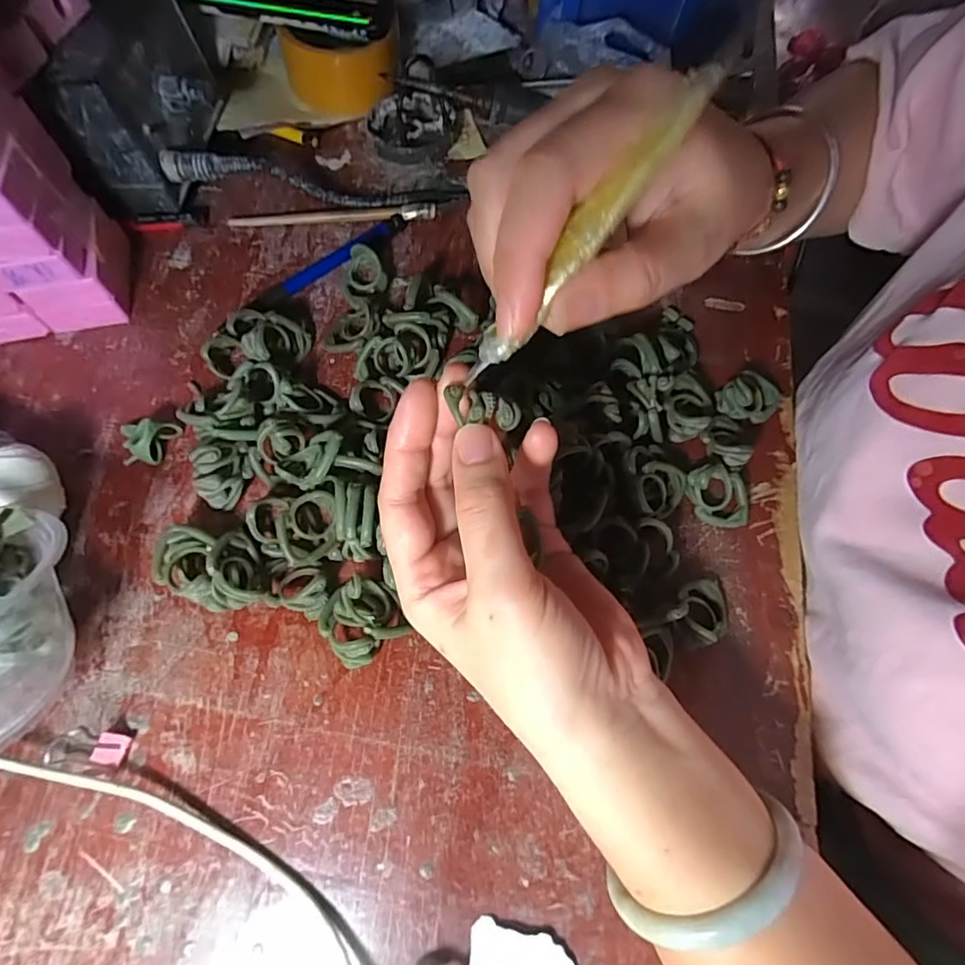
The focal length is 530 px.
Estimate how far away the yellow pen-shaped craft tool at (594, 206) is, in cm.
16.5
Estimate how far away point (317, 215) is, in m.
0.366
